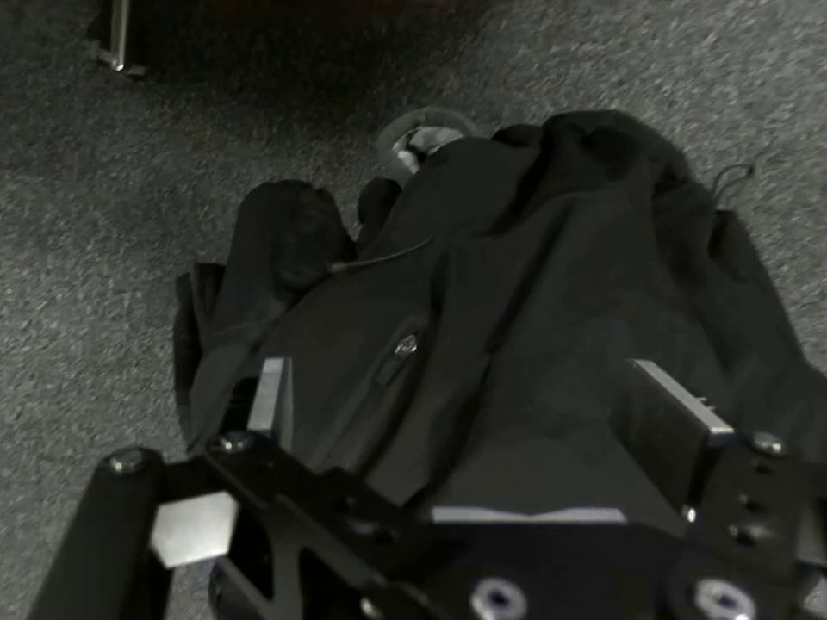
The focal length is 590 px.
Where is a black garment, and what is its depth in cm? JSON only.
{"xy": [581, 268], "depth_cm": 33.4}
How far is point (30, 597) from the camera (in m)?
1.407
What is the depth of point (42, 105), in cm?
103.4
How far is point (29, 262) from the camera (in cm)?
112.8
